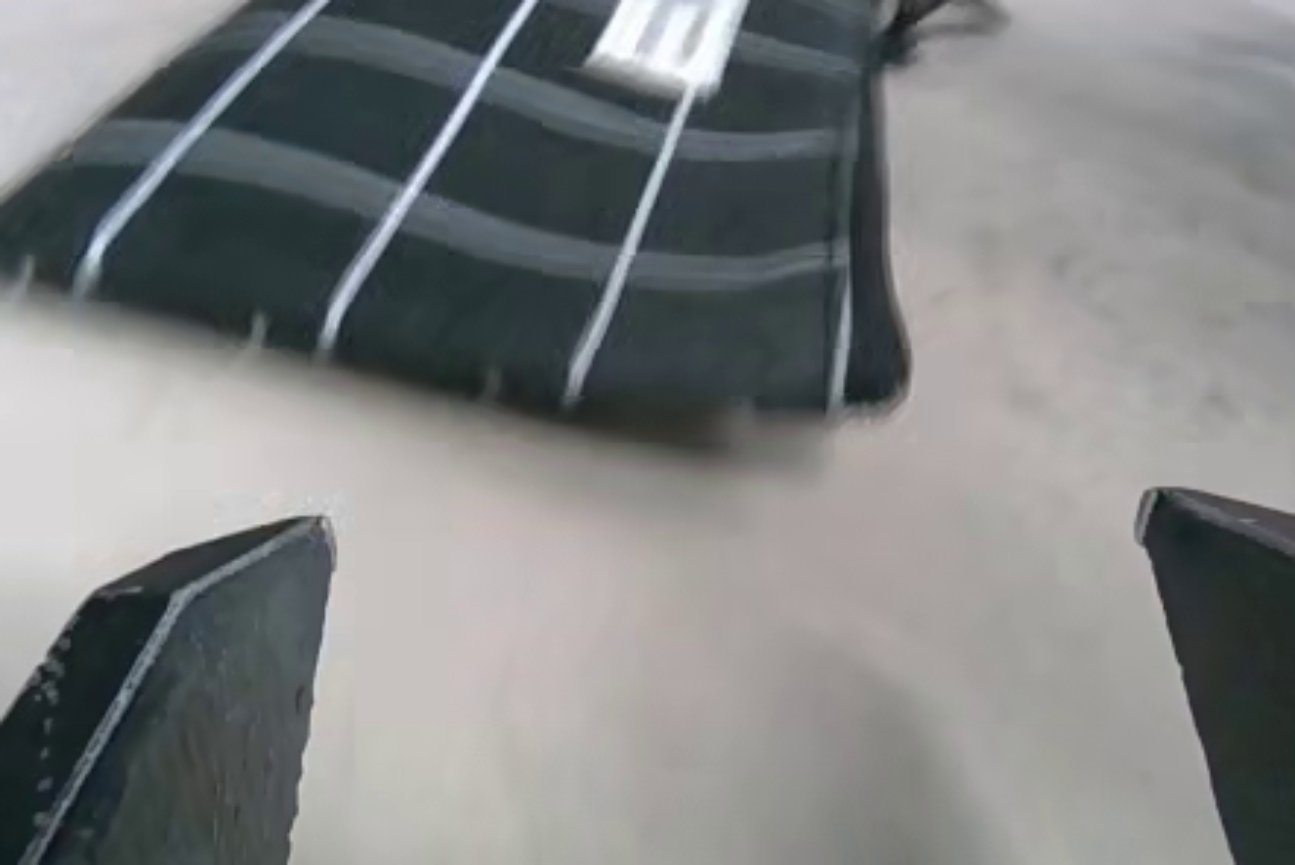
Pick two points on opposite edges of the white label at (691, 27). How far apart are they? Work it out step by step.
True size ≈ 2.5 cm
Opposite edges: (618, 2), (732, 41)
Apparent size = √((732 - 618)² + (41 - 2)²) = 120 px
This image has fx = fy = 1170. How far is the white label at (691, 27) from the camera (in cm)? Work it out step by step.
Distance = focal length × true size / apparent size = 1170 × 2.5 / 120 = 24.4 cm
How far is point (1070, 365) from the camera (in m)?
0.198
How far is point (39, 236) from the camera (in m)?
0.153
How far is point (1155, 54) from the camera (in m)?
0.335
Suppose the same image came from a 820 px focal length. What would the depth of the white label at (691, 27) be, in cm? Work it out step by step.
Distance = focal length × true size / apparent size = 820 × 2.5 / 120 = 17.1 cm
